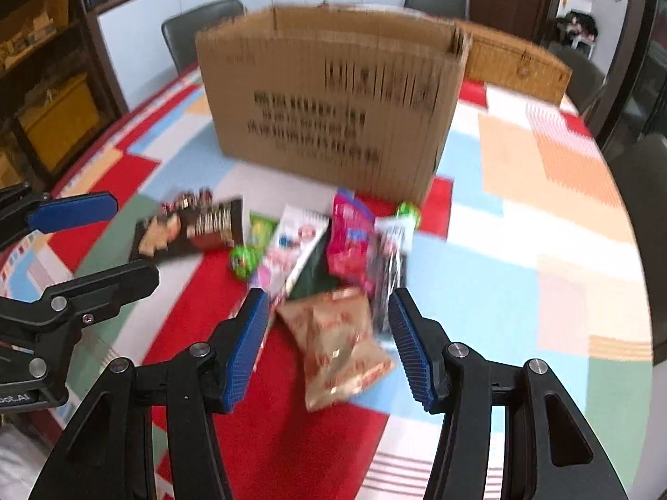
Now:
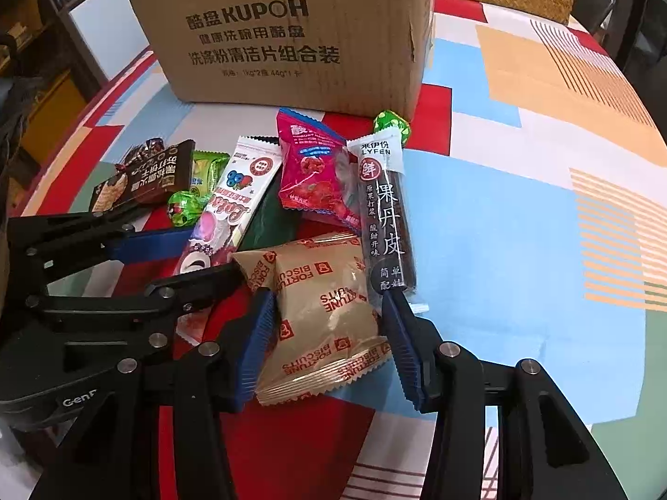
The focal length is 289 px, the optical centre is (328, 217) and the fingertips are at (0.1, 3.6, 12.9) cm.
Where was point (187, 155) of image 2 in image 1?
[239, 211]
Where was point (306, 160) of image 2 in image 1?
[350, 238]
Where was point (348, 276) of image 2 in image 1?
[363, 322]
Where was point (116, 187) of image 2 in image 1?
[168, 228]
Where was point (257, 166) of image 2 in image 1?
[303, 232]
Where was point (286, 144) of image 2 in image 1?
[337, 222]
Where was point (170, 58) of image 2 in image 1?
[225, 117]
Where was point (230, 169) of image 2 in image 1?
[281, 231]
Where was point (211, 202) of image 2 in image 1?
[266, 258]
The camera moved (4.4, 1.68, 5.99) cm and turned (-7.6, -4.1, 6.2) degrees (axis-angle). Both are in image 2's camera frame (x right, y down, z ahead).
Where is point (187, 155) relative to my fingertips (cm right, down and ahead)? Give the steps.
Same point in image 1: (239, 211)
Lens distortion: too large to triangulate
Estimated depth ≈ 20.5 cm
Right of the camera ≈ -11.2 cm
Down from the camera ≈ -4.9 cm
From the fingertips = (right, down, depth) − fingertips = (-11.2, -4.9, 20.5) − (0.1, 3.6, 12.9) = (-11.3, -8.5, 7.6) cm
Would the fingertips close on that exact spot? no
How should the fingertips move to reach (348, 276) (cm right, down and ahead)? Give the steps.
Same point in image 1: (363, 322)
Lens distortion: too large to triangulate
Estimated depth ≈ 12.1 cm
Right of the camera = (x − centre x) × depth / focal length = (348 − 328) × 12.1 / 289 = 0.8 cm
Down from the camera = (y − centre y) × depth / focal length = (276 − 217) × 12.1 / 289 = 2.5 cm
From the fingertips = (right, down, depth) − fingertips = (0.8, 2.5, 12.1) − (0.1, 3.6, 12.9) = (0.7, -1.1, -0.8) cm
Would the fingertips close on that exact spot? maybe
